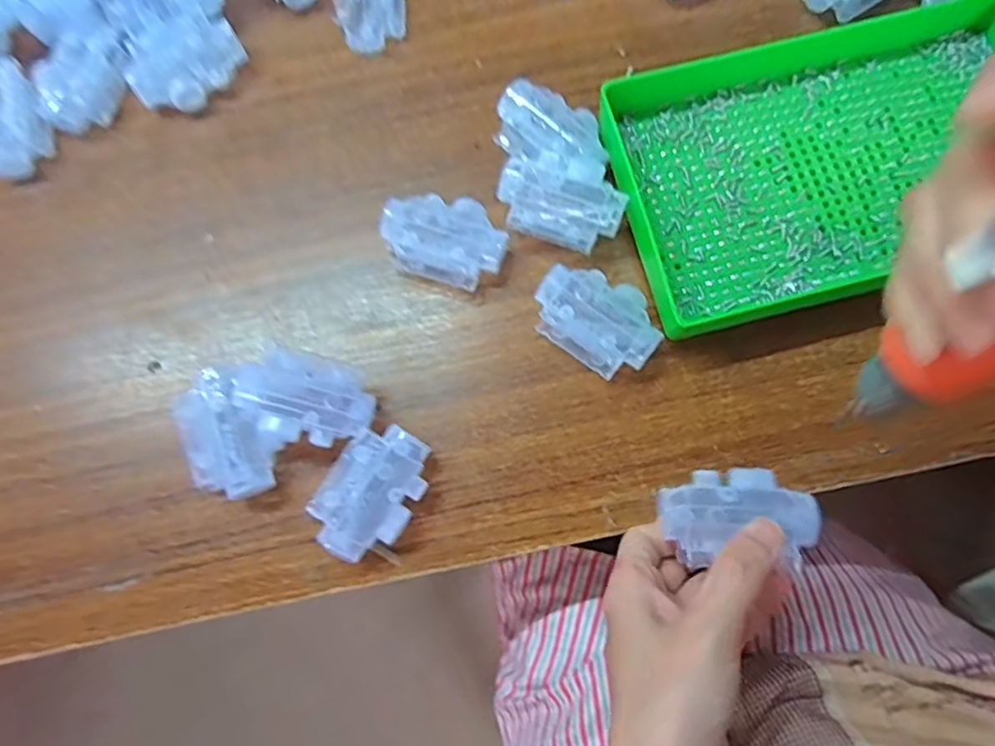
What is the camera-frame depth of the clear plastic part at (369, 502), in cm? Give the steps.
Edges: (410, 433), (330, 553)
Actual span across the line of sight ≈ 7.5 cm
Apparent span = √((410 - 330)² + (553 - 433)²) = 144 px
Focal length ≈ 650 px
Depth = focal length × actual span / apparent span = 650 × 7.5 / 144 = 33.9 cm
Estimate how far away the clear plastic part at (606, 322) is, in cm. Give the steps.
Edges: (542, 279), (651, 355)
Actual span across the line of sight ≈ 7.3 cm
Apparent span = √((651 - 542)² + (355 - 279)²) = 133 px
Depth = focal length × actual span / apparent span = 650 × 7.3 / 133 = 35.7 cm
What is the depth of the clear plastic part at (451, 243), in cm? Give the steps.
Edges: (381, 236), (508, 236)
Actual span across the line of sight ≈ 7.3 cm
Apparent span = 508 - 381 = 127 px
Depth = focal length × actual span / apparent span = 650 × 7.3 / 127 = 37.4 cm
